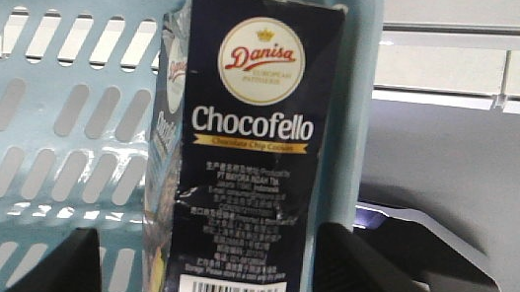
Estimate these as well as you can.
fingertips to the carton under 70mm? Answer: Yep
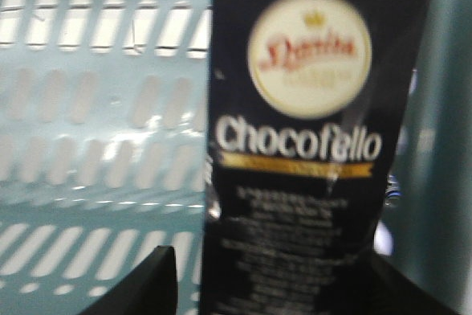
fingertips to the basket under 400mm? Answer: Yep
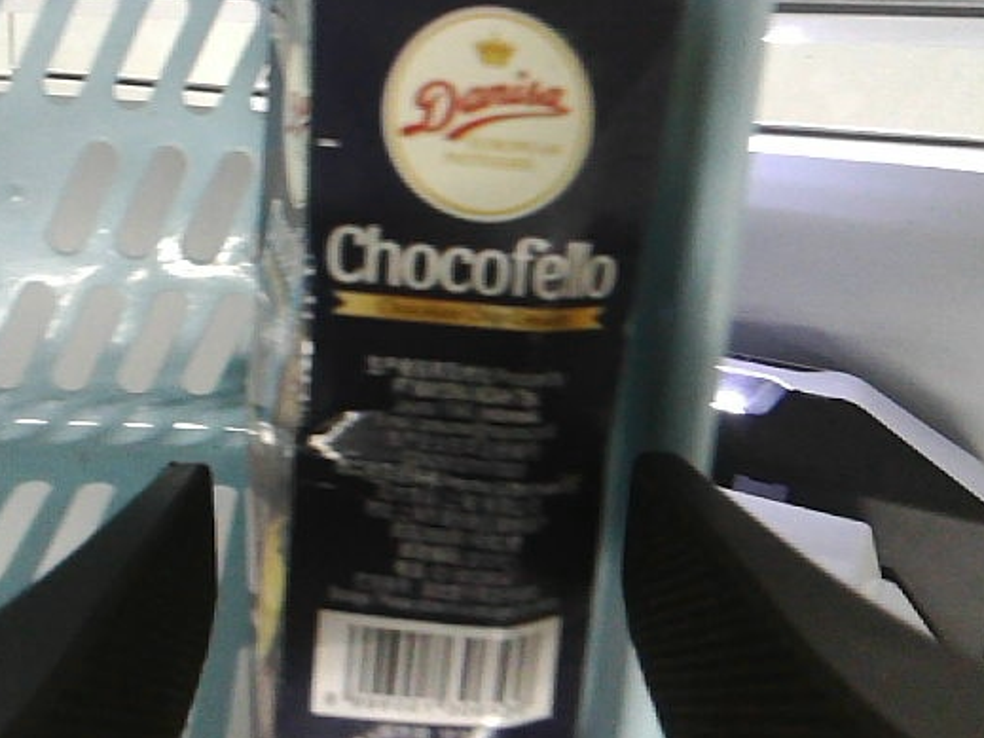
fingertips to the basket under 310mm? Answer: Yep
